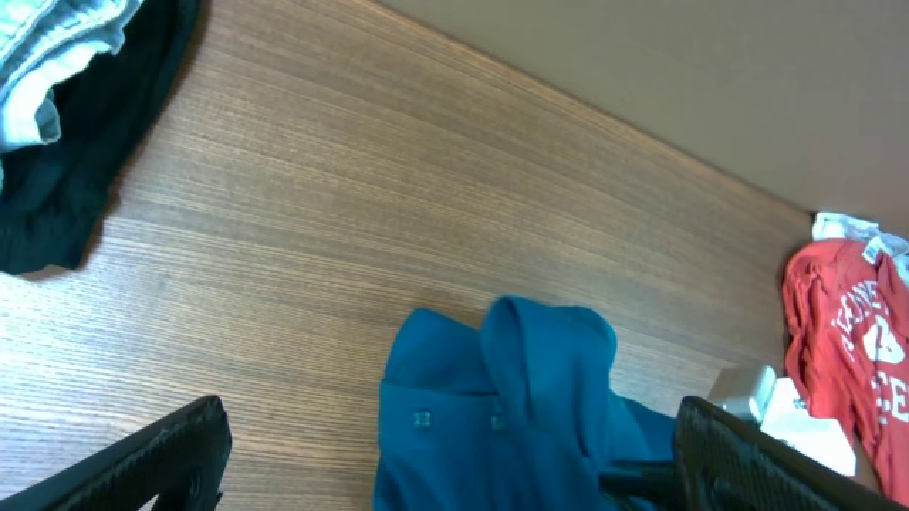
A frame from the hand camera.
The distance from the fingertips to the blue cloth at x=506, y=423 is 27.9cm.
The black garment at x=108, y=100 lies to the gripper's left.
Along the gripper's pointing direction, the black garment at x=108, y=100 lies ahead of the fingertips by 22.3cm.
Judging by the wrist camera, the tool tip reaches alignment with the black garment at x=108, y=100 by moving up.
